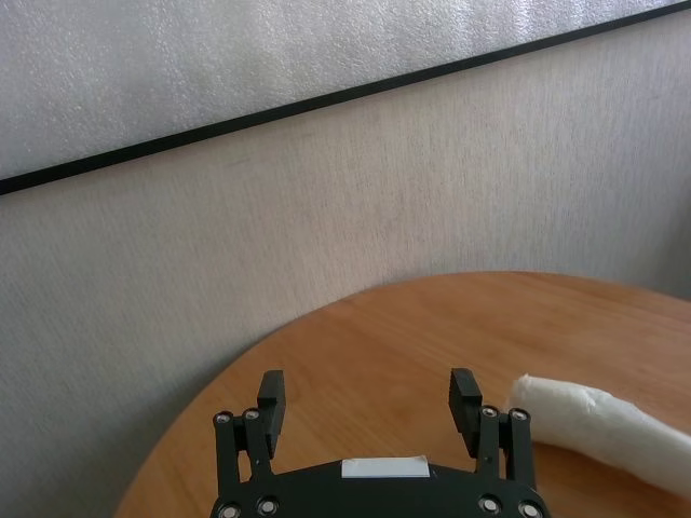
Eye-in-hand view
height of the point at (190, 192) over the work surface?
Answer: 18.8 cm
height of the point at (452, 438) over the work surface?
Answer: 0.0 cm
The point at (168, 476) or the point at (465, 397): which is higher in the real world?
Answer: the point at (465, 397)
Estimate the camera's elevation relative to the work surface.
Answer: 29.7 cm
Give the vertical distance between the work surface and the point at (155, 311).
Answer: 7.9 cm
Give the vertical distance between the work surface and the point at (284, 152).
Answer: 19.8 cm
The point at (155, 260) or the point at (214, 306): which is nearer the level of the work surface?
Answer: the point at (214, 306)
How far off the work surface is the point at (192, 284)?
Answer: 9.3 cm
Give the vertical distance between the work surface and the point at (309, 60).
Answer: 27.9 cm
